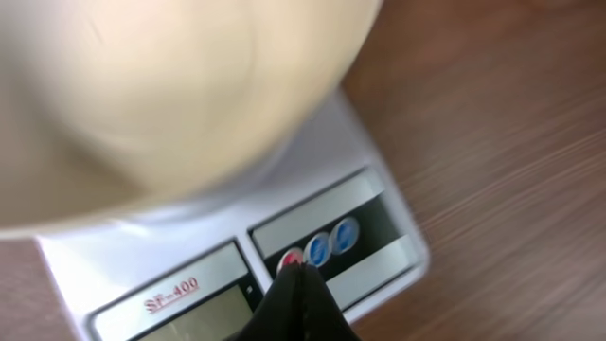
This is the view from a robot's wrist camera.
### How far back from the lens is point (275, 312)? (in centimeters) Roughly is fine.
6 cm

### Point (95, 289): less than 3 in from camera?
No

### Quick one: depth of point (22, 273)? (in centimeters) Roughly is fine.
14 cm

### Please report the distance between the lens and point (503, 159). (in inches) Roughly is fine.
7 in

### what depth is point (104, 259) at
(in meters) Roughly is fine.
0.13 m

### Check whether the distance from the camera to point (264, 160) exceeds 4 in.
Yes

